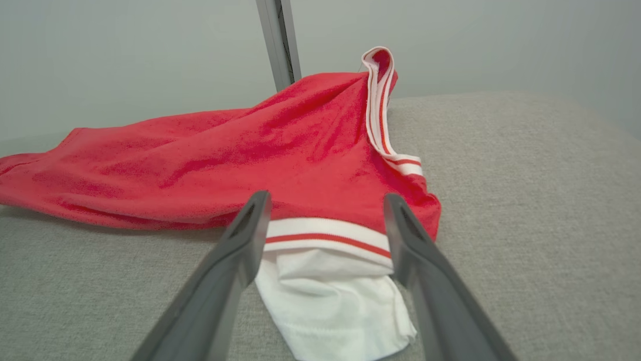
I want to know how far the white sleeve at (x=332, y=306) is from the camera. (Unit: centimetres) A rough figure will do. 16
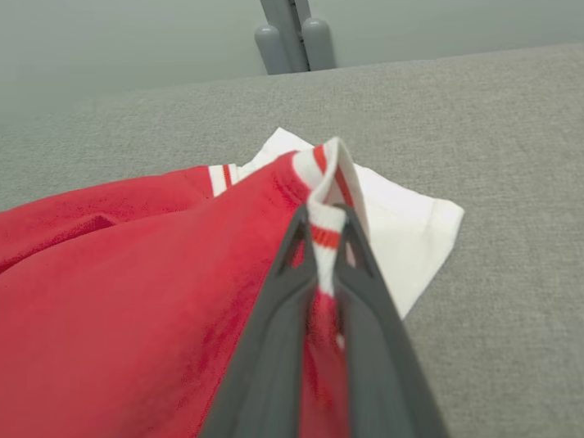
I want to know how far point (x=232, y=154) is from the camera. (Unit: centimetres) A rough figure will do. 27
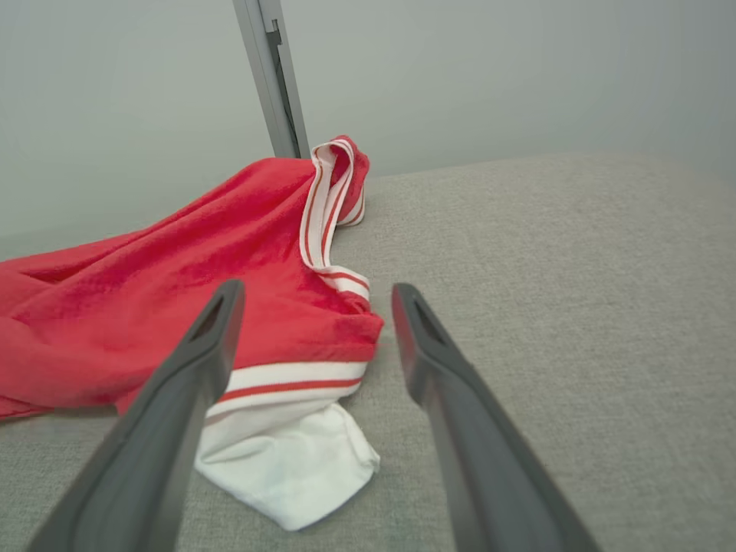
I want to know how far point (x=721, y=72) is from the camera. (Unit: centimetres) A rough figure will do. 59
